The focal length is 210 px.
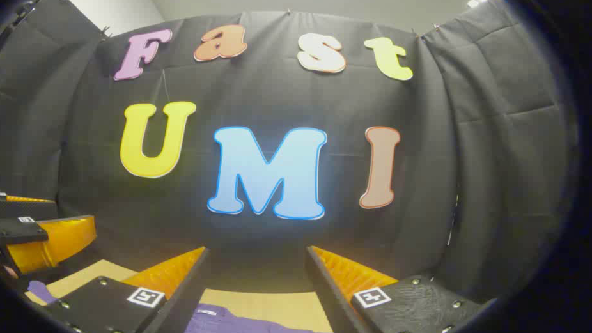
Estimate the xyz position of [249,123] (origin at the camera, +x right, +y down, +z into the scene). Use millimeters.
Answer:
(-134, -145, 578)

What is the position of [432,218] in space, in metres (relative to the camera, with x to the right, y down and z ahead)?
(0.499, 0.216, 0.597)

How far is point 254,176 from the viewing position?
57.3 centimetres

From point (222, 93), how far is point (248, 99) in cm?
9.3

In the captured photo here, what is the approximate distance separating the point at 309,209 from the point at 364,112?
375 millimetres

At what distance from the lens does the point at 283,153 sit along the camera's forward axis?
57.9 cm

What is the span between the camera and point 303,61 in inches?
22.67

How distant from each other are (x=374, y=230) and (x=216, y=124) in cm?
62.5

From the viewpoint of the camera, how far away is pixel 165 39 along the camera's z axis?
22.38 inches

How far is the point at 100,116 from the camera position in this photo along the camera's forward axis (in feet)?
1.629

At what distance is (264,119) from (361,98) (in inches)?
12.57

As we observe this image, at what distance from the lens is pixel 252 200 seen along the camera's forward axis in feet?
1.874

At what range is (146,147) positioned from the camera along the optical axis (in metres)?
0.575

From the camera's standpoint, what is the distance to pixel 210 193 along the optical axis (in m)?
0.576

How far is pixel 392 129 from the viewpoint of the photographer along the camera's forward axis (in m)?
0.608

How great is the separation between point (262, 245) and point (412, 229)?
1.652ft

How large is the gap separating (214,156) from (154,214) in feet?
1.057

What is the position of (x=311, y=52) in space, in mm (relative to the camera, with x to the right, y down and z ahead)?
(67, -425, 582)
